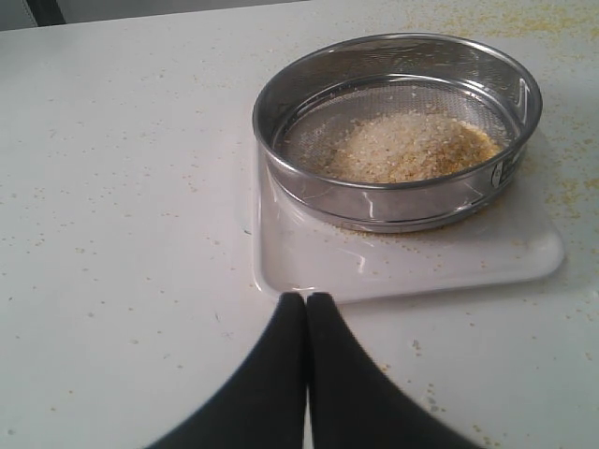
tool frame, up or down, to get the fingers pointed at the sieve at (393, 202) To aim directly at the sieve at (393, 202), the end effector must shift, in its own frame, down.
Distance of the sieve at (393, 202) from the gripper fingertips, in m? Estimated at 0.175 m.
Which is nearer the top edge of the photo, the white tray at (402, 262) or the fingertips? The white tray at (402, 262) is closer to the top edge than the fingertips.
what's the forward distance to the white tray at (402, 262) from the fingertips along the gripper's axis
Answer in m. 0.166 m in the pointing direction.
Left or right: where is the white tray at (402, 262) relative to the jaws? Right, judging by the image.
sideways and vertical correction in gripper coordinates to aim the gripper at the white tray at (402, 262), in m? It's 0.066 m to the right and 0.069 m down in the gripper's frame.
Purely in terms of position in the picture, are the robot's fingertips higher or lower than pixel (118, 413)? The robot's fingertips are higher in the picture.
